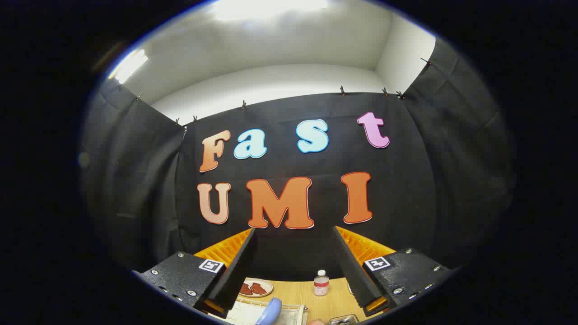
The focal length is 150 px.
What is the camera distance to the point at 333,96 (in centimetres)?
89.9

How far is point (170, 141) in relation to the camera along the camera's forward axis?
0.872m

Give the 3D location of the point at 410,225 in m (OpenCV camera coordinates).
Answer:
(0.614, 0.344, 0.535)

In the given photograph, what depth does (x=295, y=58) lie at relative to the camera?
59.62 inches

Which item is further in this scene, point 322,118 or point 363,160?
point 322,118

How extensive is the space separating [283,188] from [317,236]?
0.327m

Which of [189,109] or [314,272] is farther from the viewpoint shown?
[189,109]

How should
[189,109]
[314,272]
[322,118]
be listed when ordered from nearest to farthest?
1. [314,272]
2. [322,118]
3. [189,109]

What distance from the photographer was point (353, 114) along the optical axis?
81.9 centimetres

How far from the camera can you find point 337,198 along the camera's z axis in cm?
67.6

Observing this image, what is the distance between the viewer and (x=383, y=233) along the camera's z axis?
1.876ft

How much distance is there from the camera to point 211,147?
0.936 meters

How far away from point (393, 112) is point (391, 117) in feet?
0.227

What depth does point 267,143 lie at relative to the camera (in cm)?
85.5

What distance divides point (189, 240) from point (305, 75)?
2322 millimetres

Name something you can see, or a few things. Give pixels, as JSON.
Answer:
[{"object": "wooden table", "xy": [295, 292]}, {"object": "blue plate", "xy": [269, 311]}, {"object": "white cap", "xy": [321, 273]}, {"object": "white wire dish rack", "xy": [291, 309]}, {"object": "metal basket", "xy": [344, 319]}]

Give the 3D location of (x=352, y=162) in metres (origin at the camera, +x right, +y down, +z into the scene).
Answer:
(0.308, -0.033, 0.720)

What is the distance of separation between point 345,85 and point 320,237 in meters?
1.872
